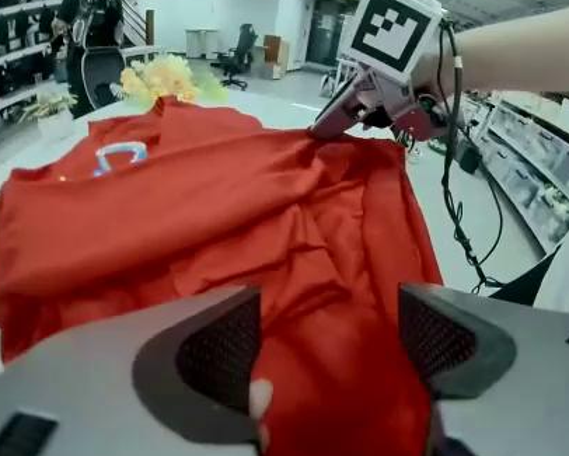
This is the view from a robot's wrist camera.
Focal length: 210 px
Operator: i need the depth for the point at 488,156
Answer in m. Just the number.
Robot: 1.66
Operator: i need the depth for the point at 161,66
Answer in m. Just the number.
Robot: 0.36
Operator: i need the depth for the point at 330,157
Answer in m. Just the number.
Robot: 0.23
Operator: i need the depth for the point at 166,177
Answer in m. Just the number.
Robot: 0.20
